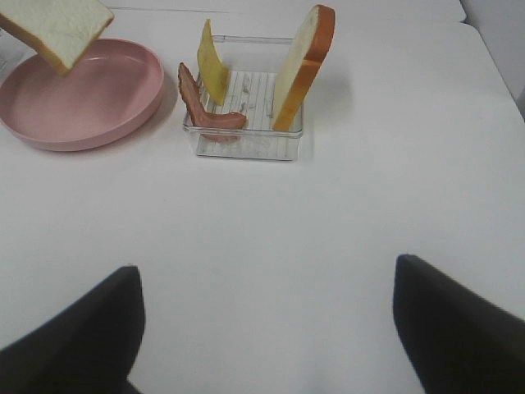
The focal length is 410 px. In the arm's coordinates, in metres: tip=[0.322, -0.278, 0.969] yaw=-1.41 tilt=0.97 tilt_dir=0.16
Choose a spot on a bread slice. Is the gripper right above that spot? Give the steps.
Bread slice: at (59, 29)
Going straight down, the gripper lands: below the picture
Offset right in the picture ≈ -0.206 m
Offset up in the picture ≈ 0.337 m
Picture right, in the arm's axes = (cos(yaw), sin(yaw)) = (cos(-1.41), sin(-1.41)) = (0.160, -0.987)
Picture up, in the arm's axes = (-sin(yaw), cos(yaw)) = (0.987, 0.160)
Move = offset right × picture right + offset up × picture up = -0.206 × (0.160, -0.987) + 0.337 × (0.987, 0.160) = (0.300, 0.257) m
New position = tip + move = (0.322, -0.278) + (0.300, 0.257) = (0.622, -0.021) m
Distance to move = √(0.300² + 0.257²) = 0.395 m
Lined up (within 0.02 m)? 0.395 ≥ 0.02, so no
